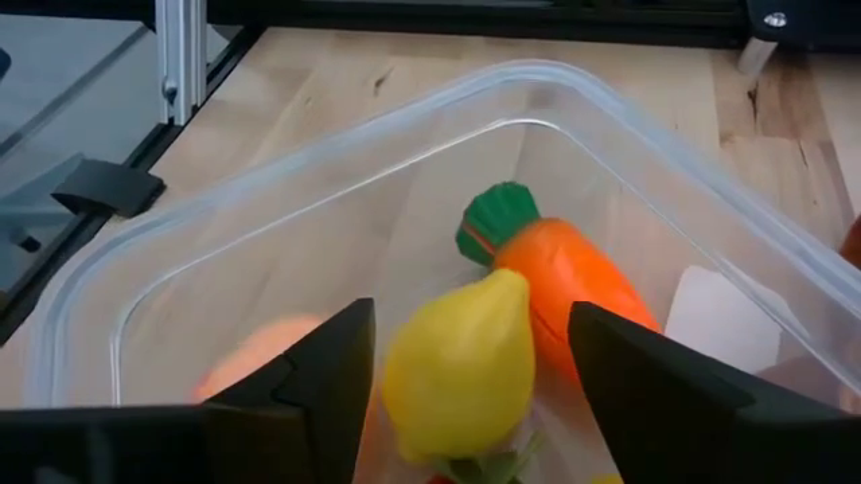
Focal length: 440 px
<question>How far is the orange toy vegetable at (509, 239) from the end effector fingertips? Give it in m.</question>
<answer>0.045</answer>
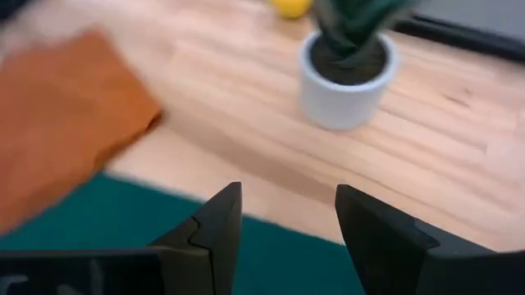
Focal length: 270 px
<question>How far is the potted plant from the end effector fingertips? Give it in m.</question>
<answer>0.185</answer>
